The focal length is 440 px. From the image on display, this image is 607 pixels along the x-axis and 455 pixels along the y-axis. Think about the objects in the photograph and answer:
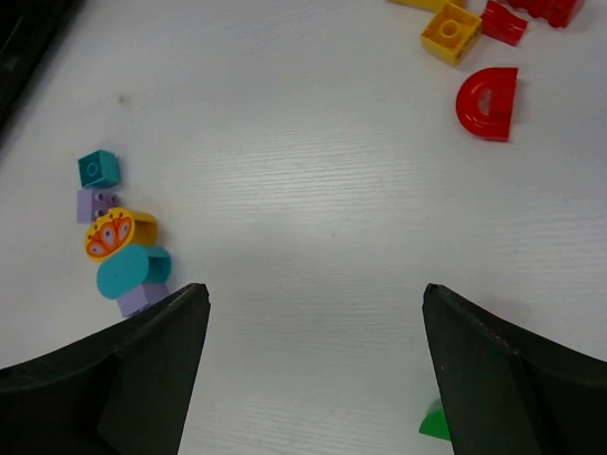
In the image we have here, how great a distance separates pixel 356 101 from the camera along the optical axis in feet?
1.17

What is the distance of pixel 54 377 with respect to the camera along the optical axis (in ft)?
0.24

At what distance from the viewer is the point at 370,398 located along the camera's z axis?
0.33m

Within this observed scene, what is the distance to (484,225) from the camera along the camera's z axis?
0.31 m

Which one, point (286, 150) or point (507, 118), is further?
point (286, 150)

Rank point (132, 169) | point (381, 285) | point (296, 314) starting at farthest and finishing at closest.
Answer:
point (132, 169) > point (296, 314) > point (381, 285)

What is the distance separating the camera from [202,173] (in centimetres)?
40.7

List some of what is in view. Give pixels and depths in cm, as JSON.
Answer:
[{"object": "legos", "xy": [452, 32], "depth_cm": 31.8}]

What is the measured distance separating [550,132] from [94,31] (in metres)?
0.46

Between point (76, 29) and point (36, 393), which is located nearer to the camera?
point (36, 393)

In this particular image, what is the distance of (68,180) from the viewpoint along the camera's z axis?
1.554 ft

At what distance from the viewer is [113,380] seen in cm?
8.3

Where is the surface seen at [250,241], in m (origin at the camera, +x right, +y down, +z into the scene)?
(-0.046, 0.012, 0.381)

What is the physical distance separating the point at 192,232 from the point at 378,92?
0.20 meters

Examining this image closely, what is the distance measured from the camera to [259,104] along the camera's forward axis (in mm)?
391

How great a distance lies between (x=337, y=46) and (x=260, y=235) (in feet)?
0.57

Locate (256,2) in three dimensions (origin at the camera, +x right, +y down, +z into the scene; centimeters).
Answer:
(-4.3, -20.7, 40.3)

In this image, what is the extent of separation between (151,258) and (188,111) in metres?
0.14
